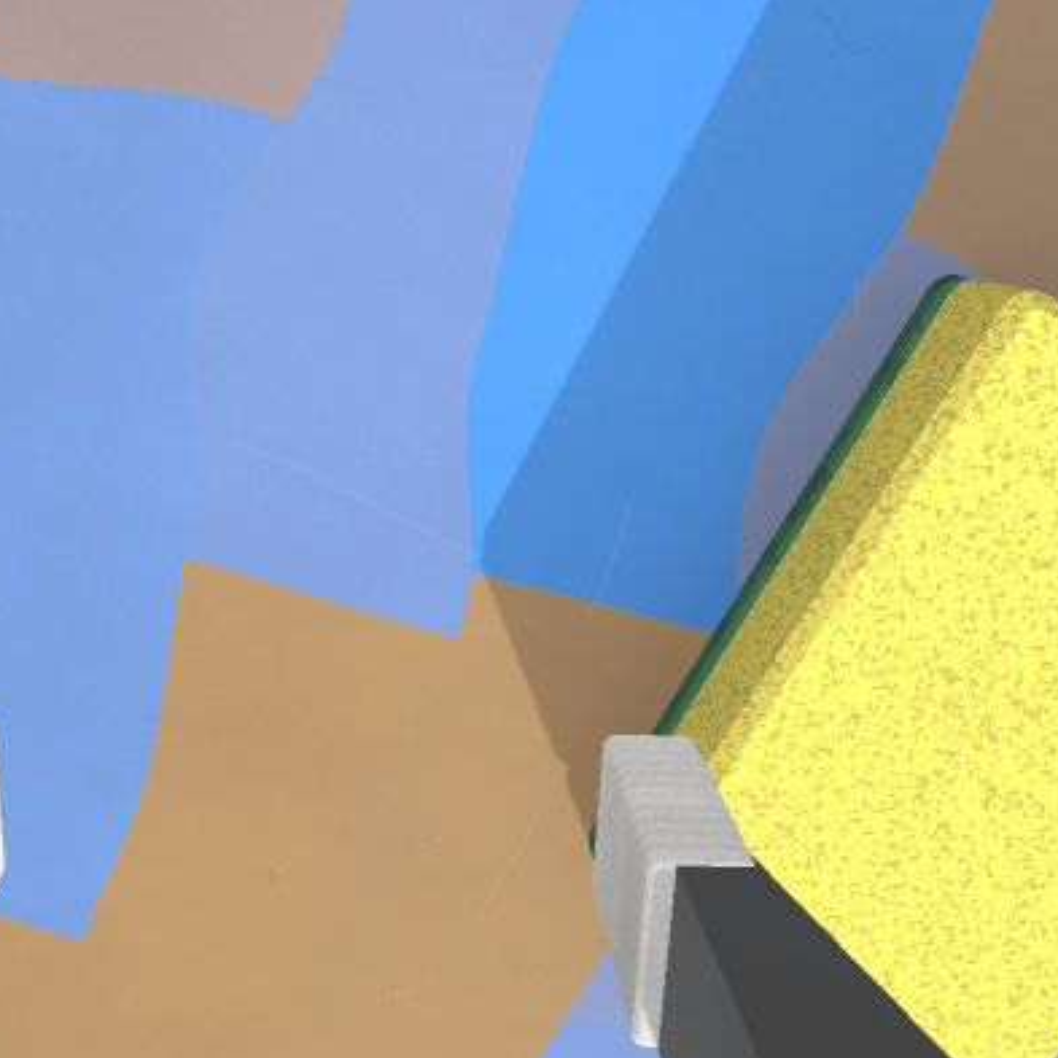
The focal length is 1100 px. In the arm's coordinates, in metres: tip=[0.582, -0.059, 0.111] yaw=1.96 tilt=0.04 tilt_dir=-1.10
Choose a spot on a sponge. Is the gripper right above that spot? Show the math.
Sponge: at (948, 679)
Where the gripper would land: (353, 585)
Offset right in the picture ≈ 0.079 m
Offset up in the picture ≈ 0.000 m
Picture right, in the arm's axes = (cos(yaw), sin(yaw)) = (cos(1.96), sin(1.96)) = (-0.379, 0.925)
Picture up, in the arm's axes = (-sin(yaw), cos(yaw)) = (-0.925, -0.379)
Move = offset right × picture right + offset up × picture up = 0.079 × (-0.379, 0.925) + 0.000 × (-0.925, -0.379) = (-0.030, 0.073) m
Goal = tip + move = (0.582, -0.059) + (-0.030, 0.073) = (0.552, 0.014) m
Length of the move = √((-0.030)² + 0.073²) = 0.079 m
Lined up (within 0.02 m)? 0.079 ≥ 0.02, so no
